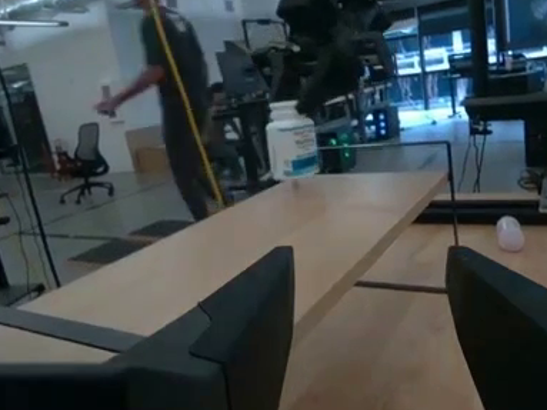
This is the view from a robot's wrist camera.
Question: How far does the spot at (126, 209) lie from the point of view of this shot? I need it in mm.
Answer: Somewhere near 4602 millimetres.

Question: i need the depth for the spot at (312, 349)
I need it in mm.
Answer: Depth: 469 millimetres.

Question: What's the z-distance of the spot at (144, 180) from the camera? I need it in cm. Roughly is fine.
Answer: Roughly 553 centimetres.

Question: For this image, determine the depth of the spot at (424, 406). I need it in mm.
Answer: 357 millimetres from the camera.

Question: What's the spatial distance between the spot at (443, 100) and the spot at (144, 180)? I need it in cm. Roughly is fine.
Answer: Straight line: 344 centimetres.

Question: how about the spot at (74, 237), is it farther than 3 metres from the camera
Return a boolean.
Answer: True

